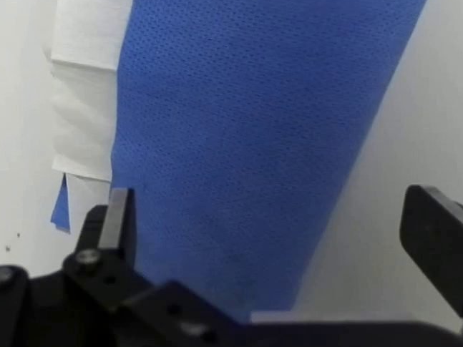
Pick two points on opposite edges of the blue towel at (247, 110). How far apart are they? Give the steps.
Physical size: about 15.8 cm
Edge pixels: (121, 55), (355, 157)
Size in pixels = sqrt((355 - 121)^2 + (157 - 55)^2) = 255 px
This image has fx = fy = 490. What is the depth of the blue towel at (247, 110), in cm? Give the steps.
Depth = focal length * physical size / size in pixels = 490 * 15.8 / 255 = 30.4 cm
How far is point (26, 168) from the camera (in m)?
0.390
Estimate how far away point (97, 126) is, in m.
0.343
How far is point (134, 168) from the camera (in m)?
0.335
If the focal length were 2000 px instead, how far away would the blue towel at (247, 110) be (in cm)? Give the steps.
Depth = focal length * physical size / size in pixels = 2000 * 15.8 / 255 = 123.9 cm
